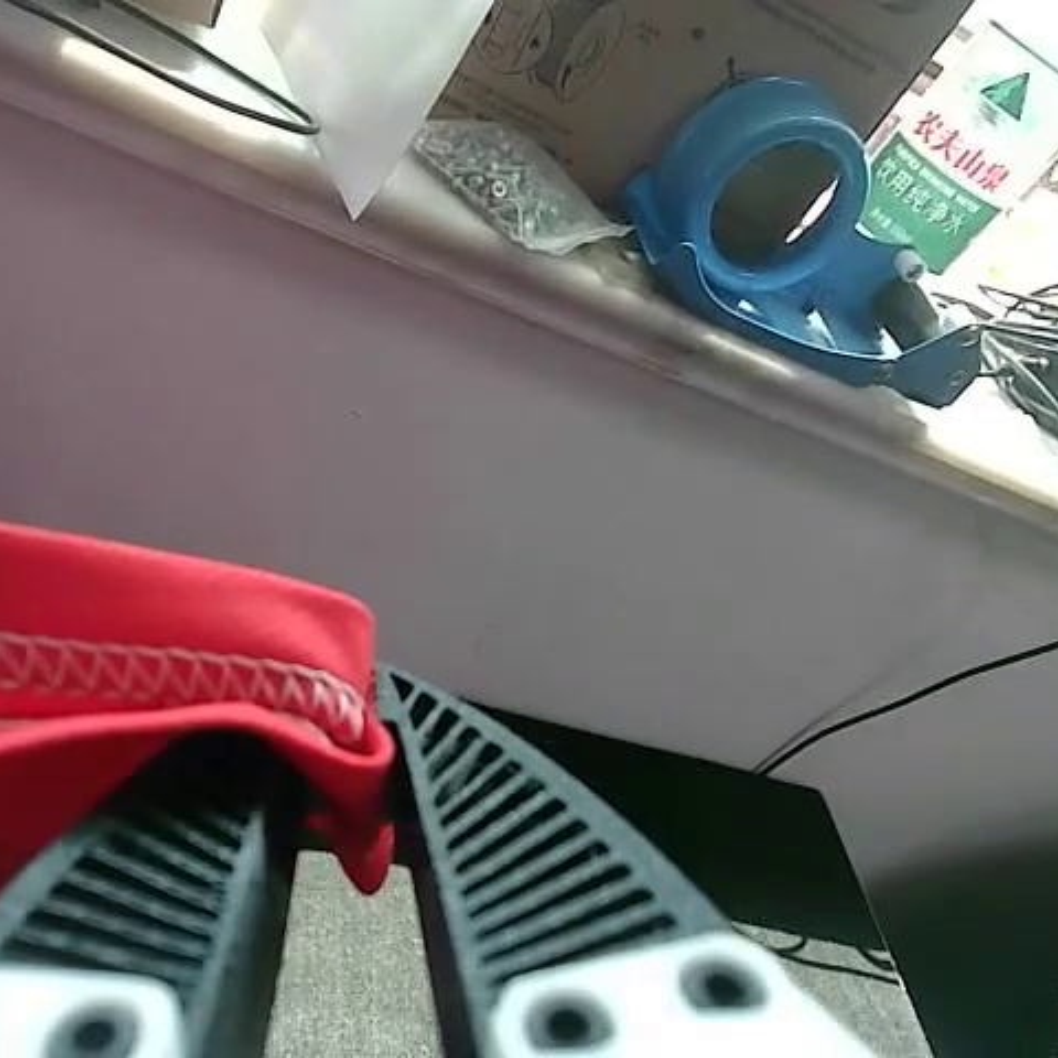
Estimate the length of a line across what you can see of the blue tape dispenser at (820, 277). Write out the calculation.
Physical size ≈ 14.9 cm
Endpoints: (686, 122), (930, 404)
Size in pixels = √((930 − 686)² + (404 − 122)²) = 373 px
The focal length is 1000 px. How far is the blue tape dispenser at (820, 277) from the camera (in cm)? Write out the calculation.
Distance = focal length × physical size ÷ size in pixels = 1000 × 14.9 ÷ 373 = 39.9 cm
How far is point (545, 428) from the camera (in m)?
0.45
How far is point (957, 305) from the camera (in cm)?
39.2
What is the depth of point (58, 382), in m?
0.43
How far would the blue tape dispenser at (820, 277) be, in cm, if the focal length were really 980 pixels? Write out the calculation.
Distance = focal length × physical size ÷ size in pixels = 980 × 14.9 ÷ 373 = 39.1 cm
